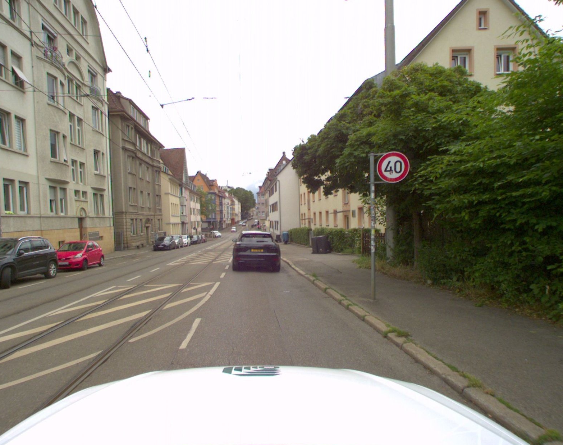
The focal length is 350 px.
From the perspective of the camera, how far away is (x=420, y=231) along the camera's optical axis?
10.2 m

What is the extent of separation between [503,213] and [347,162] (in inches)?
127

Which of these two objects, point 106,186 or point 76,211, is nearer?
point 76,211

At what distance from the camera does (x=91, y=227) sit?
80.7ft

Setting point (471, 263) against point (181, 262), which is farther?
point (181, 262)

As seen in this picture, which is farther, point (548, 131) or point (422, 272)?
point (422, 272)

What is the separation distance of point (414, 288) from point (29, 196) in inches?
758

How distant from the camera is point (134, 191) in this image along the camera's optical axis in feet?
118

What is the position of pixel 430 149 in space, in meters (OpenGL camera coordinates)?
(3.39, 1.65, -8.56)

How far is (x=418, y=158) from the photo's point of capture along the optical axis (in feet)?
27.0

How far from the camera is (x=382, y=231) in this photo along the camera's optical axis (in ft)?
60.9

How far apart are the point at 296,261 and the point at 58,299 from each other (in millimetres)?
10294

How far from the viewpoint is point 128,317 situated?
6.22 m

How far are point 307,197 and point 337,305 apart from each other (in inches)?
1462

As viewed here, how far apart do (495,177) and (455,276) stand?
8.65 feet

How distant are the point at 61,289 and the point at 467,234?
1067cm

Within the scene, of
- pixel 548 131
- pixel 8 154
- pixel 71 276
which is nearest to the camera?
pixel 548 131

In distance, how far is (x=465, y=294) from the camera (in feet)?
24.0

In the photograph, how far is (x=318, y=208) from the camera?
123 ft

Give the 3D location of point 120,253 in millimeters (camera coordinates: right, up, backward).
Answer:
(-13226, -2470, -27171)

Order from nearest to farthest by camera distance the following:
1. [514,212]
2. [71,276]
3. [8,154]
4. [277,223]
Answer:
[514,212]
[71,276]
[8,154]
[277,223]

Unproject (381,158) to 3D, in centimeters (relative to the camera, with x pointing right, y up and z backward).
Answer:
(192, 123, -720)

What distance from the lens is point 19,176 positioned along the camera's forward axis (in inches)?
661
